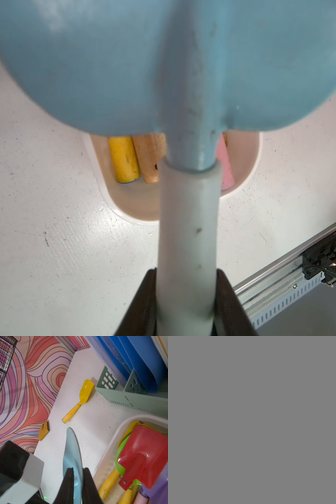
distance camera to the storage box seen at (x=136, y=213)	18.5 centimeters
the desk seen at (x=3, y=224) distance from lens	20.9 centimeters
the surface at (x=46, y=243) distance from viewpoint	22.6 centimeters
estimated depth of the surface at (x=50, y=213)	22.0 centimeters
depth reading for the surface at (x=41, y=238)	22.3 centimeters
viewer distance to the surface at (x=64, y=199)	22.0 centimeters
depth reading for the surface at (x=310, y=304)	44.6 centimeters
